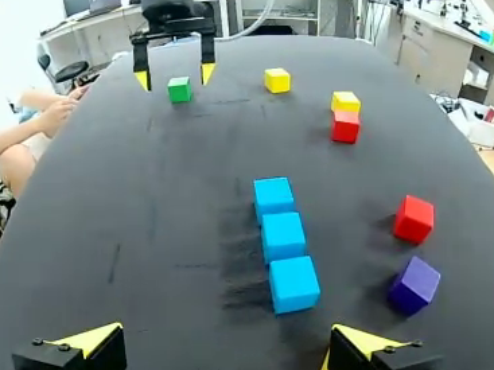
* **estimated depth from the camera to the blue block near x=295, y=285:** 187 mm.
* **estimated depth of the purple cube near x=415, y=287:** 173 mm.
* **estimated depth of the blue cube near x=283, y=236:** 213 mm.
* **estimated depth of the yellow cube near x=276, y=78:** 384 mm.
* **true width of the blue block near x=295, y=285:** 32 mm.
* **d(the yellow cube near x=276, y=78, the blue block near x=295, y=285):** 331 mm.
